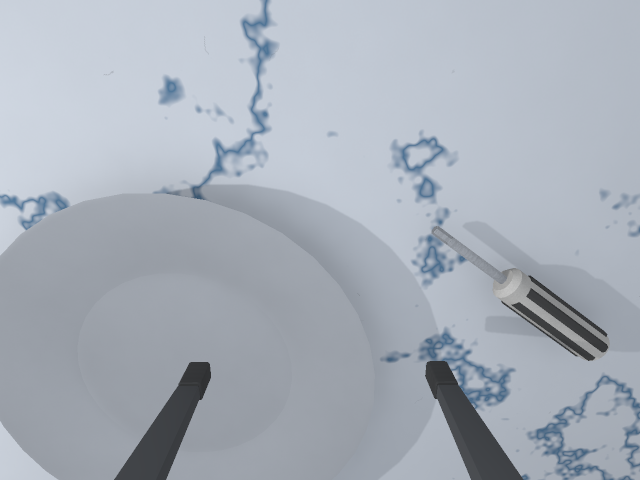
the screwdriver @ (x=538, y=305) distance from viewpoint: 20 centimeters.
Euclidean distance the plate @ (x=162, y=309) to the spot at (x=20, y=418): 12 centimeters.
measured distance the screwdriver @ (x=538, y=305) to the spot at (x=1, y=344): 30 centimeters.
